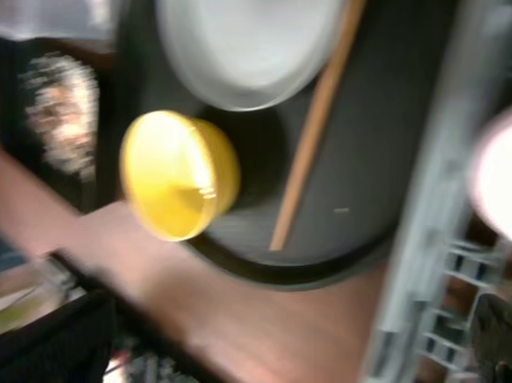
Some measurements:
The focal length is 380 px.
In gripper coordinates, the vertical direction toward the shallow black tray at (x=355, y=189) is down.
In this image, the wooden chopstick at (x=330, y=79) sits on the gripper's right.
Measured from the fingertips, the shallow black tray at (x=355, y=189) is 20.6 centimeters away.
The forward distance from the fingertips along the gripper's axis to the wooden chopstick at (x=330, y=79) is 21.7 centimeters.
